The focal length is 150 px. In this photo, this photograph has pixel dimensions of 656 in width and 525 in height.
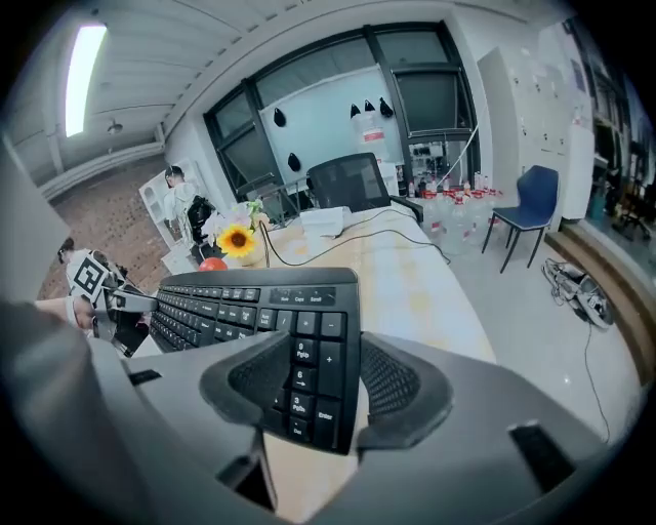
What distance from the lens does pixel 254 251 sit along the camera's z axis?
0.42 metres

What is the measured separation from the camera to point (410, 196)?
1.59m

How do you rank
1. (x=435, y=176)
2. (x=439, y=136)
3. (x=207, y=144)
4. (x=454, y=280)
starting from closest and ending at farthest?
(x=454, y=280) → (x=439, y=136) → (x=435, y=176) → (x=207, y=144)

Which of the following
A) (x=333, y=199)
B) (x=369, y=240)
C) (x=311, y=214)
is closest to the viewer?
(x=369, y=240)

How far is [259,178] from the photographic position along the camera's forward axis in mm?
2128

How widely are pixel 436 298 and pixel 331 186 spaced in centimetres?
99.0

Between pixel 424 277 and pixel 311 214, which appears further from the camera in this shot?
pixel 311 214

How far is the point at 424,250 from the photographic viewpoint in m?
0.26

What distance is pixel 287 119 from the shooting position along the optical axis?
158.1cm

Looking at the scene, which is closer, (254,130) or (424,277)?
(424,277)

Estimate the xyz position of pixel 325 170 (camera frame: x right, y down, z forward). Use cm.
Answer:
(-0.6, -60.2, 98.4)

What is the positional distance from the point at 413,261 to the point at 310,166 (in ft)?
6.86

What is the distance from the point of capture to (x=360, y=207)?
1.02 metres

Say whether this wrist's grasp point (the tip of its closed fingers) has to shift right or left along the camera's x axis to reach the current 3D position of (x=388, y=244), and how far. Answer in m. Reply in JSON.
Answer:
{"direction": "right", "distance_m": 0.140}

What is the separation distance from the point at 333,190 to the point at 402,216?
705mm

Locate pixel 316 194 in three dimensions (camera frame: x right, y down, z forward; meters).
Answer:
(-0.068, -0.433, 1.003)

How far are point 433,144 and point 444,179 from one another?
0.49m

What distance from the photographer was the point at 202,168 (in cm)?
185.4

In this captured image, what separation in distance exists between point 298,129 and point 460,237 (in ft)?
7.17

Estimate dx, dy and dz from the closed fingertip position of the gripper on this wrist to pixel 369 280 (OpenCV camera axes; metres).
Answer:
(0.078, -0.017, 0.141)

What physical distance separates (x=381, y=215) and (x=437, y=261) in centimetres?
26.4

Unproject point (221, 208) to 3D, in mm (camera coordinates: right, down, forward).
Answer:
(-1711, -816, 2207)

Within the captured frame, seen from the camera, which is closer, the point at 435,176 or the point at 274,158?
the point at 435,176

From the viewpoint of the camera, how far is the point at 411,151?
4.836ft

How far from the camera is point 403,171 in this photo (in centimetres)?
160.6

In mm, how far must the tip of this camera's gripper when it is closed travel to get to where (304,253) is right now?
300
